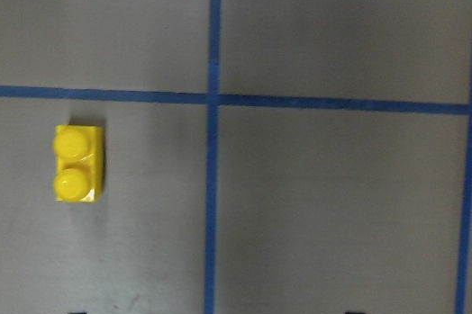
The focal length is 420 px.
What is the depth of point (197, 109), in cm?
37.4
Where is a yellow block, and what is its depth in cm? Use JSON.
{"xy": [78, 144], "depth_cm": 32.6}
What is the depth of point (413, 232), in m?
0.392
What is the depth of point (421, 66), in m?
0.378
